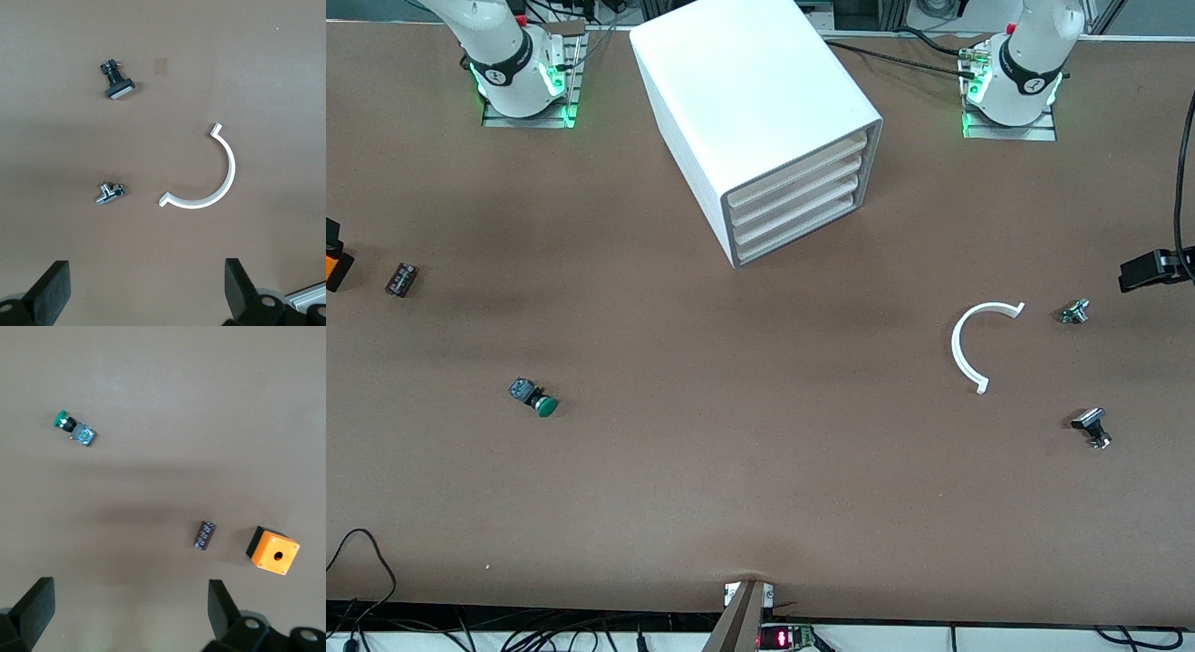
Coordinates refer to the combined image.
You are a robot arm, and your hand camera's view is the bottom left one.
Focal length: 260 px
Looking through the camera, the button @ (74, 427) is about 20 inches away.
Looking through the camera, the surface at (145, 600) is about 25 inches away.
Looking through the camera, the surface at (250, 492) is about 24 inches away.
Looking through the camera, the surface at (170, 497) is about 23 inches away.
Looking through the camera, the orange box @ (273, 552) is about 23 inches away.
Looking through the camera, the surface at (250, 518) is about 24 inches away.
